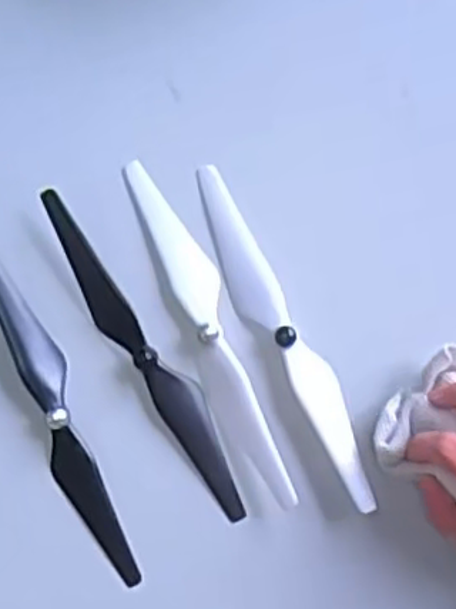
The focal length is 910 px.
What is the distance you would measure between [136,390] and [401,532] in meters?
0.19

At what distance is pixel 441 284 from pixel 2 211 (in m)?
0.30

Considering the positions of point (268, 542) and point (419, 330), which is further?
point (419, 330)

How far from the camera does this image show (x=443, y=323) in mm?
647

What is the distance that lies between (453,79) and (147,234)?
219 mm

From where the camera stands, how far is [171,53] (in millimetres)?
591

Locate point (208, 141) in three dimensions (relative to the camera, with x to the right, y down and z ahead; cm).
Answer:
(-1.2, -10.3, 59.8)

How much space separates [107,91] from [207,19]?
3.03 inches

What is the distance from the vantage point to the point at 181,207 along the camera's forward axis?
0.59m

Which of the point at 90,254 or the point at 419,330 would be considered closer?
the point at 90,254

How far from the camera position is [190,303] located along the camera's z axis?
0.58m

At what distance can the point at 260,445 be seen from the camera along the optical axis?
0.57 meters

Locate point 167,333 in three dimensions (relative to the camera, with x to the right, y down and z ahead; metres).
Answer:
(-0.039, 0.018, 0.582)

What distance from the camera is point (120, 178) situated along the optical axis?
58.7 cm

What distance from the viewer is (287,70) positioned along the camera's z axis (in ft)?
1.99

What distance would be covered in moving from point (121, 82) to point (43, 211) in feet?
0.31

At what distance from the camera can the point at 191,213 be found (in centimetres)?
59.0

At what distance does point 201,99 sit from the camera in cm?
59.6

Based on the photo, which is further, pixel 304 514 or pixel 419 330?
pixel 419 330

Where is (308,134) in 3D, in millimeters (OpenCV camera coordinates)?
(53, -110, 612)

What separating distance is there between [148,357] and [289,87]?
0.20 metres
